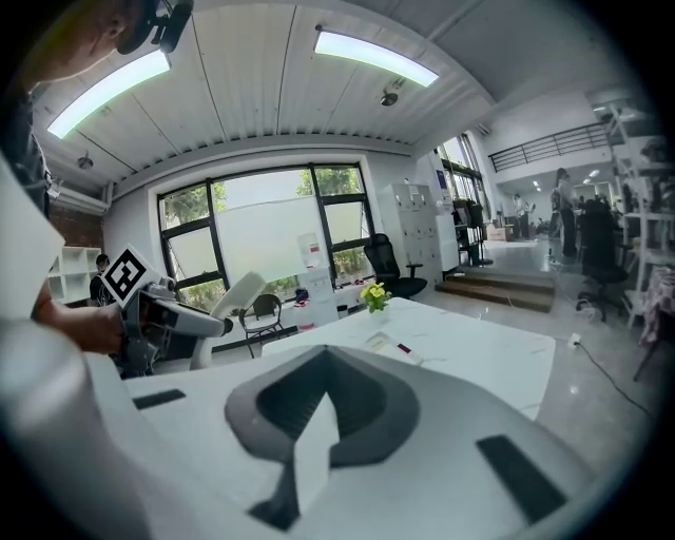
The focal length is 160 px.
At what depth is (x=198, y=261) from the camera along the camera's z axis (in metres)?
2.04

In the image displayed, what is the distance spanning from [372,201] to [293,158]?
1519 millimetres

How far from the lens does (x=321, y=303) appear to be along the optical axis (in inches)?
79.42

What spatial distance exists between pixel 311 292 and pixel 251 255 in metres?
1.13

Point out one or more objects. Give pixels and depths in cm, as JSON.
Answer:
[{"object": "raised handset", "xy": [239, 294], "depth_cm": 21.7}]

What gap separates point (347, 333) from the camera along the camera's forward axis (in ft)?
1.91

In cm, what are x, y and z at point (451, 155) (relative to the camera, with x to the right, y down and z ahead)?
(385.4, -364.7, 375.0)

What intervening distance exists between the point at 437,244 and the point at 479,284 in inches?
38.45

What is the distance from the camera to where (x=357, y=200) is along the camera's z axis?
2.78 metres

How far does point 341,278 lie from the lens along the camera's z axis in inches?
109.47

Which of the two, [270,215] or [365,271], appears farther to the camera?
[365,271]

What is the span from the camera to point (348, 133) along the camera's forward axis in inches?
87.22

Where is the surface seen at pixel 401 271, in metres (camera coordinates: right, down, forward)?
(1.112, 0.040, 2.429)

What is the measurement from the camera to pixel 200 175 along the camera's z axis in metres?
1.79

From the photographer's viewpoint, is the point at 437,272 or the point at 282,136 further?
the point at 437,272

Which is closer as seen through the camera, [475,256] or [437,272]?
[437,272]

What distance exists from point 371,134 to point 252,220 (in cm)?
254.1

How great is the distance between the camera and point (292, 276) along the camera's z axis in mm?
2552
